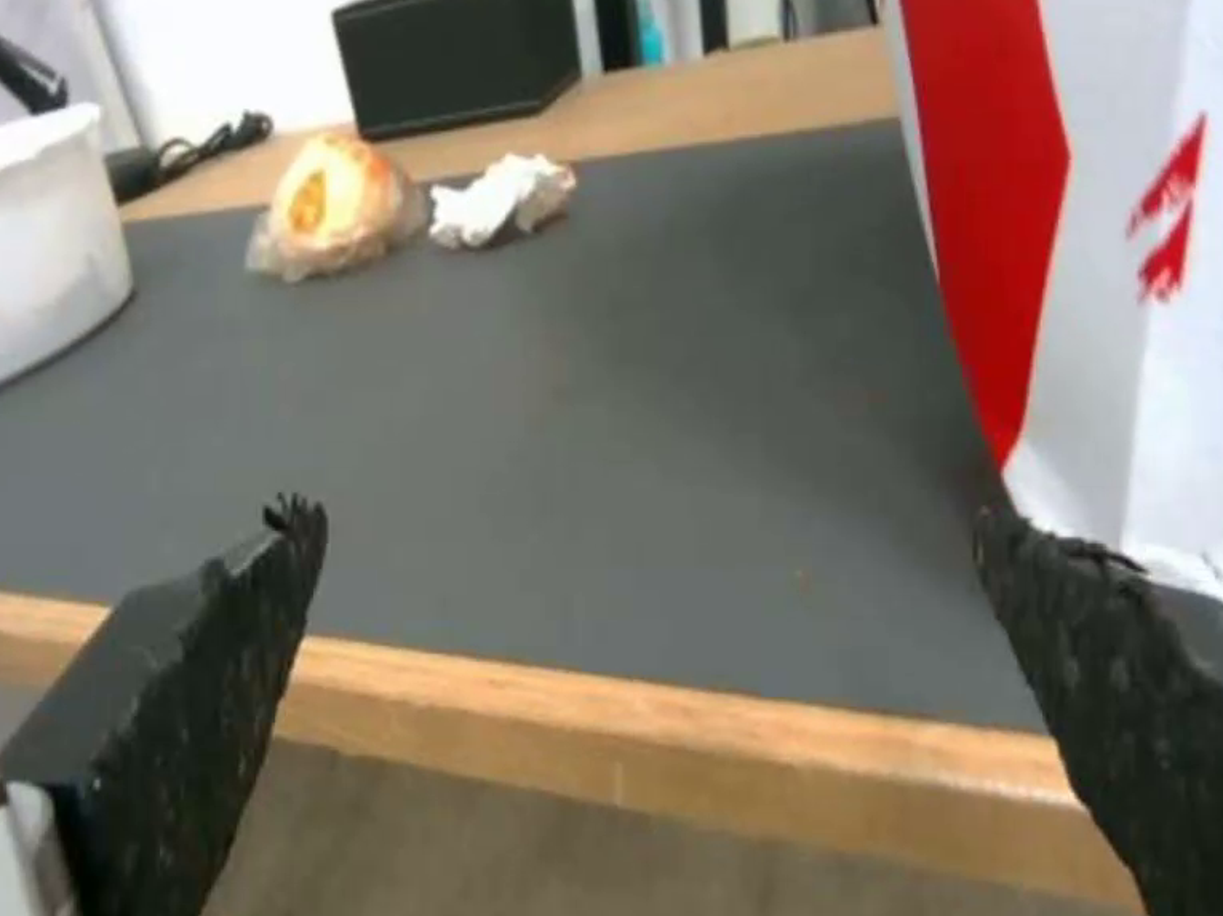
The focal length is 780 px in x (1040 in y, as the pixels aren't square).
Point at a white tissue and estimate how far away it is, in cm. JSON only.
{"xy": [526, 189], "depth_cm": 45.0}
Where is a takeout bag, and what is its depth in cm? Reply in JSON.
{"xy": [1127, 120], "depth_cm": 14.1}
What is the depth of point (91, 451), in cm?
38.8
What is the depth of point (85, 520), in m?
0.341
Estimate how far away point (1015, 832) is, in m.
0.168
